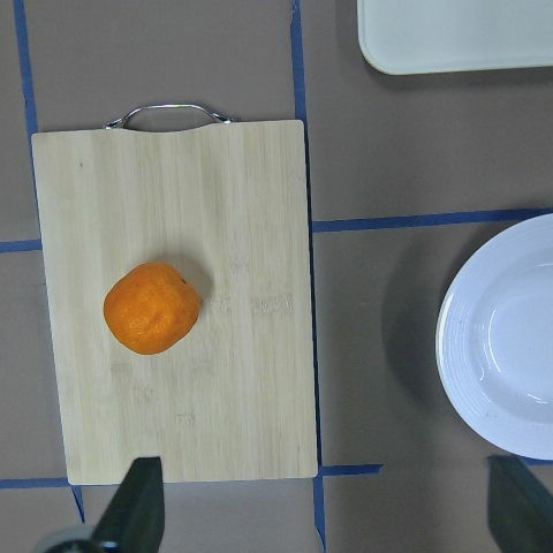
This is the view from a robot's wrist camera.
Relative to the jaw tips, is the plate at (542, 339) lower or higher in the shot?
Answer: higher
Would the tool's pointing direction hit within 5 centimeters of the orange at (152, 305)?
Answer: no
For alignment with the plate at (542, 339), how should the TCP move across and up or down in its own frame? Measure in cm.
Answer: right: 23.0 centimeters and down: 3.8 centimeters
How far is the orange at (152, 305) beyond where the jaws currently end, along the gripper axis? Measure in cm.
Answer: 25.8 centimeters
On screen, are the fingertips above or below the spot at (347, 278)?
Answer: below
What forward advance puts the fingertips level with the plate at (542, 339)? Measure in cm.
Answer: 33.9 centimeters
